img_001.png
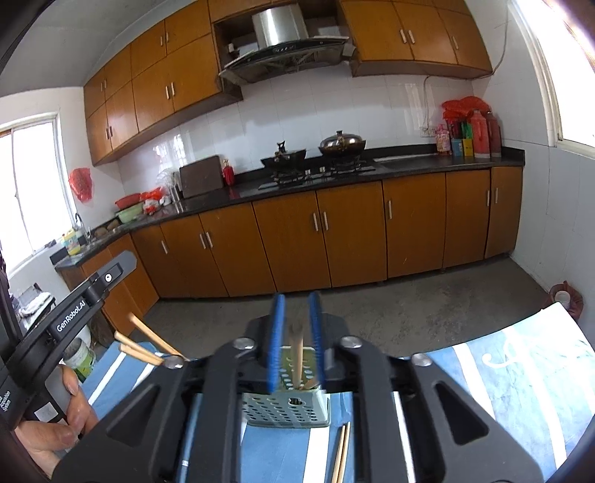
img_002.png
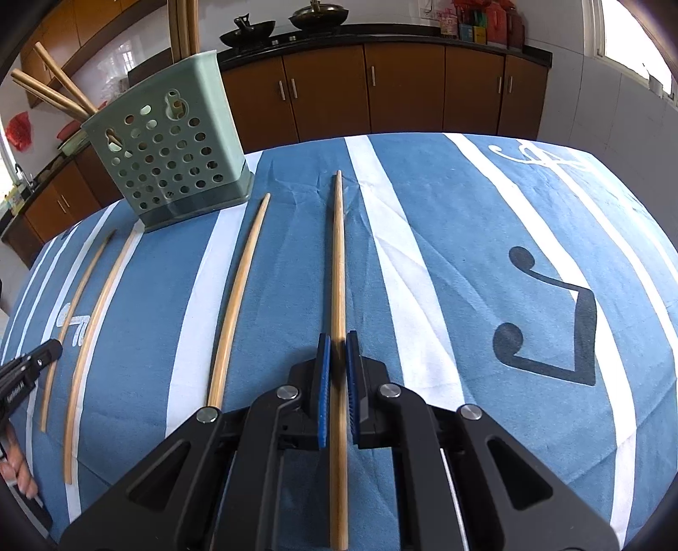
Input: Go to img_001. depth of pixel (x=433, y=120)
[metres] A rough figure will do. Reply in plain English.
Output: The camera is 1.5 m from pixel (x=433, y=120).
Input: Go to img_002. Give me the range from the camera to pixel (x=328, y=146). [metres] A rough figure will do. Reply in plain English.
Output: Depth: 0.3 m.
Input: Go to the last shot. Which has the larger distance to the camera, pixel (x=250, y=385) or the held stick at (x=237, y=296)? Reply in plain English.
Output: Looks like the held stick at (x=237, y=296).
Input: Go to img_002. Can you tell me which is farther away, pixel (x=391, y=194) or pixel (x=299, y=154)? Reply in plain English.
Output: My answer is pixel (x=299, y=154).
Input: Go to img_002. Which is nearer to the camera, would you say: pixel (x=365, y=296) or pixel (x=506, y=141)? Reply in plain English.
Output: Pretty sure it's pixel (x=365, y=296).
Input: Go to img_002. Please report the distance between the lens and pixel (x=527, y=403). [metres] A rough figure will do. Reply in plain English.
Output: Close to 0.1 m.
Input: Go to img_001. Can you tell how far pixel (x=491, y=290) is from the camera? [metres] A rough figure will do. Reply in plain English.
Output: The camera is 1.1 m from pixel (x=491, y=290).
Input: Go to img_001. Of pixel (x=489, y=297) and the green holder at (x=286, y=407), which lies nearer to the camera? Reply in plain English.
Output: The green holder at (x=286, y=407) is closest.
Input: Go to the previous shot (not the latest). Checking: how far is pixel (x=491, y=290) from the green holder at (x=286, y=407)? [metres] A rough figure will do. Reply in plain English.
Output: About 1.6 m apart.
